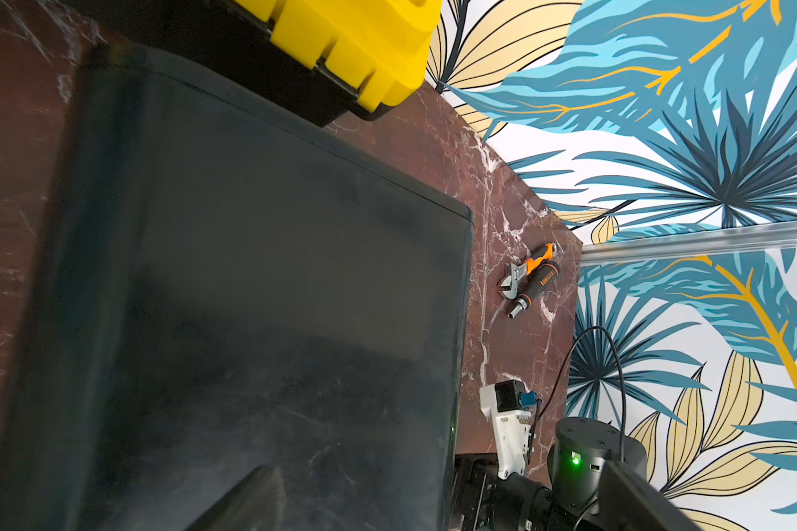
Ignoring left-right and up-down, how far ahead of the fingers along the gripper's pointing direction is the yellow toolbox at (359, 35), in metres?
Roughly 0.169 m
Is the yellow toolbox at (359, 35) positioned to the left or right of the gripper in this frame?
Left
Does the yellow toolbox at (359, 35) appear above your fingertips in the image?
Yes
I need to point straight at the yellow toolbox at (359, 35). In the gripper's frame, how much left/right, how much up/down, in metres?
Left 0.045 m, up 0.123 m
